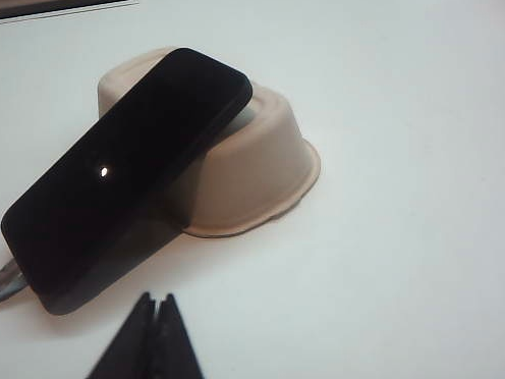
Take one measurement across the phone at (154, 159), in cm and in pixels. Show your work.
Real size ≈ 16.2 cm
Edge pixels: (29, 283), (242, 74)
Size in pixels = √((242 - 29)² + (283 - 74)²) = 298 px
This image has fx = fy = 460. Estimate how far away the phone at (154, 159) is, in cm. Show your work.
Distance = focal length × real size / size in pixels = 460 × 16.2 / 298 = 25.0 cm
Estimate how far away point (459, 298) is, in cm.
21.9
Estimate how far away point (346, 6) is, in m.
0.505
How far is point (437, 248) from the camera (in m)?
0.243
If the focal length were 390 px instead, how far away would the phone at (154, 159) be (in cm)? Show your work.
Distance = focal length × real size / size in pixels = 390 × 16.2 / 298 = 21.2 cm
